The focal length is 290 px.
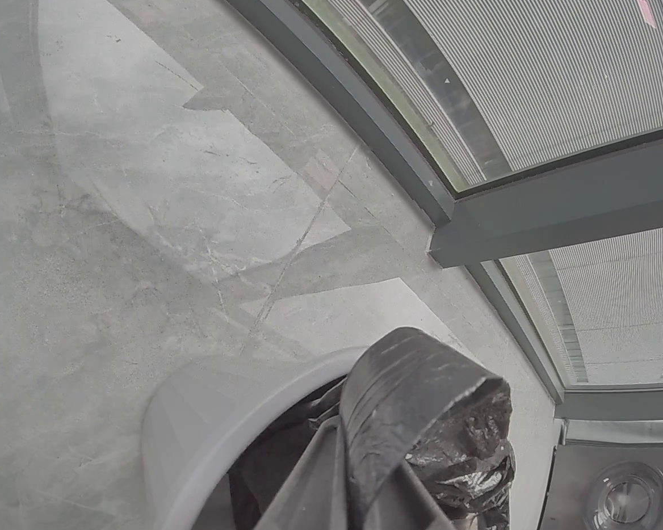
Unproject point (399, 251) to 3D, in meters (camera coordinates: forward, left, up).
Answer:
(0.560, -0.132, 0.027)

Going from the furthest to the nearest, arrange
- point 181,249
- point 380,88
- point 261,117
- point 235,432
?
point 380,88 → point 261,117 → point 181,249 → point 235,432

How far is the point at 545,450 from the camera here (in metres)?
1.136

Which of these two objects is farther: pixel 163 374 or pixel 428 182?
pixel 428 182

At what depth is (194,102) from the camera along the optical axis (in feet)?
1.127

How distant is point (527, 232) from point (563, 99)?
0.810 feet

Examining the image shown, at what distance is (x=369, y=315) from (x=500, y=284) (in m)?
0.495

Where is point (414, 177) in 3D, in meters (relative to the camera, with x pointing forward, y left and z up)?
(0.575, -0.167, 0.180)

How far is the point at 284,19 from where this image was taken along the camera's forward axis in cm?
40.8

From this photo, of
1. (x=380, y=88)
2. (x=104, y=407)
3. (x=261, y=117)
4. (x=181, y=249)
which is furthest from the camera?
(x=380, y=88)

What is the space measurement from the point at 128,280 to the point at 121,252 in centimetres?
3.0

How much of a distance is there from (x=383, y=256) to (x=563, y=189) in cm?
36.0

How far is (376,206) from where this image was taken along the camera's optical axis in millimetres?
537

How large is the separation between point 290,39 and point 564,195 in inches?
21.68

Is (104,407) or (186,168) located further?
(186,168)

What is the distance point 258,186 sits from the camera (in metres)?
0.389

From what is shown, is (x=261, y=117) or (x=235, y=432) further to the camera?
(x=261, y=117)

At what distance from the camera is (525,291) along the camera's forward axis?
0.817m

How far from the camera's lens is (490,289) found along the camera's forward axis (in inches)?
29.58

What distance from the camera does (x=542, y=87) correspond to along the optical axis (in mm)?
378

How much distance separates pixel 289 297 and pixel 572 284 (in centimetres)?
80.9

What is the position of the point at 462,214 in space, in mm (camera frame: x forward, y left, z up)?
(611, -288, 112)

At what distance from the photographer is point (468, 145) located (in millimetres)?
541
